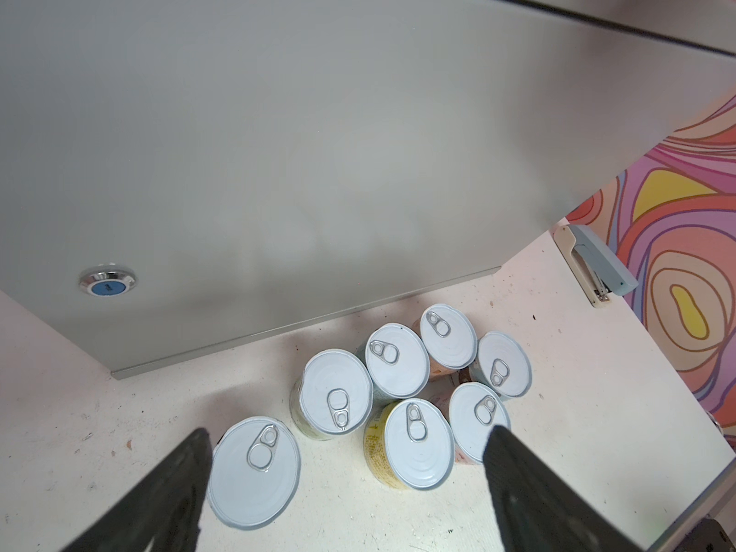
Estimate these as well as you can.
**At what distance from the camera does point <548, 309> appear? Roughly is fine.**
54 centimeters

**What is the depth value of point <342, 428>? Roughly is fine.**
29 centimeters

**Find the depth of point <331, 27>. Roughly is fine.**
11 centimeters

